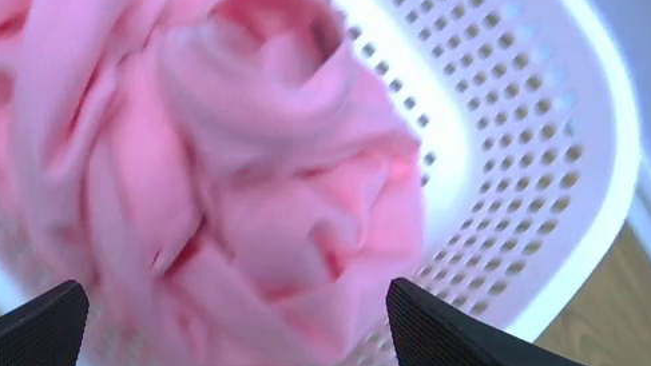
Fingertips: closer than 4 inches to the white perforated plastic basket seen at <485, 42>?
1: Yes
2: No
2
